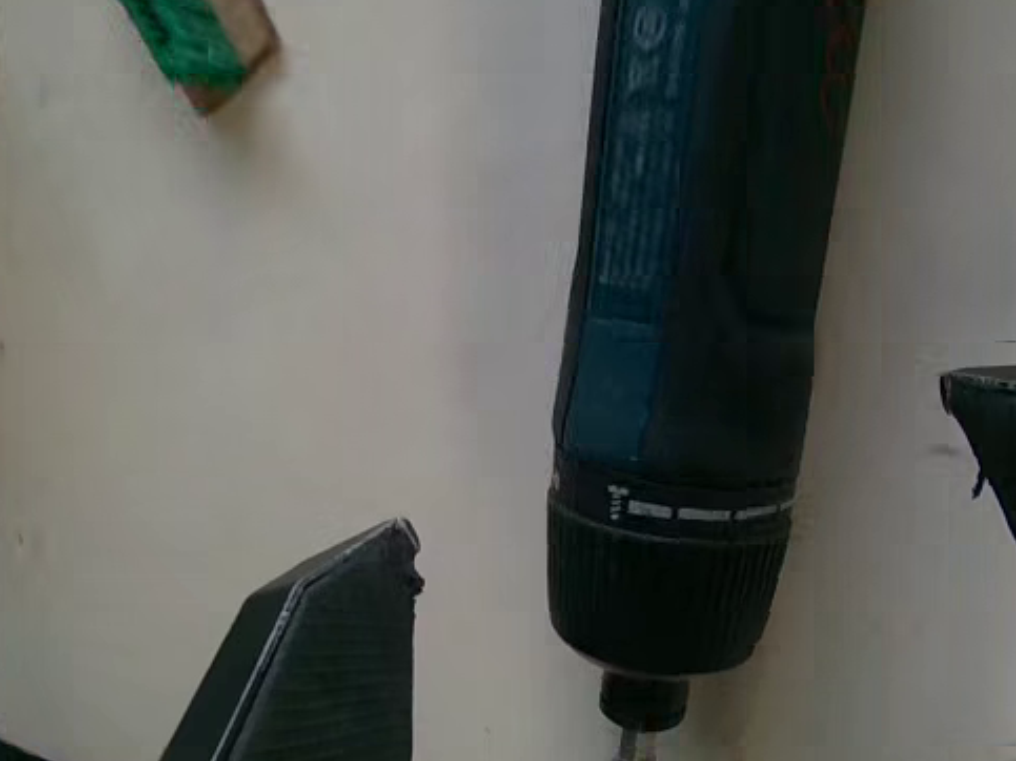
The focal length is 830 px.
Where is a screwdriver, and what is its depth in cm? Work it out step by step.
Location: (707, 255)
Opposite edges: (557, 375), (808, 404)
Size in the image = √((808 − 557)² + (404 − 375)²) = 253 px
Physical size ≈ 4.0 cm
Depth = focal length × physical size / size in the image = 830 × 4.0 / 253 = 13.1 cm
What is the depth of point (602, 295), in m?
0.12
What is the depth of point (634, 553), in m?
0.13
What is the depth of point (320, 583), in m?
0.08
